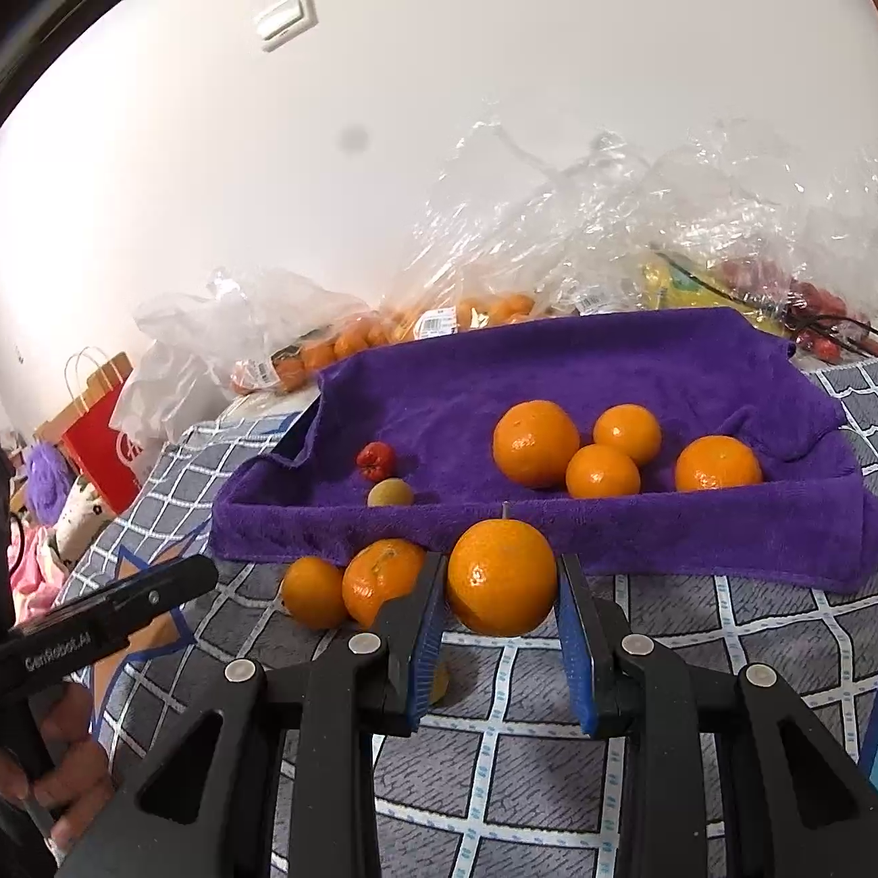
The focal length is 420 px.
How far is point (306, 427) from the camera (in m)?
0.285
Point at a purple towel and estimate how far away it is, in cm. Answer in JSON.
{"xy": [629, 364], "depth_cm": 29.9}
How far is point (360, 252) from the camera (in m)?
0.458
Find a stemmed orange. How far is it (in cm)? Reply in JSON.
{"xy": [501, 575], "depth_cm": 10.0}
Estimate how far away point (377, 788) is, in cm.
10.7
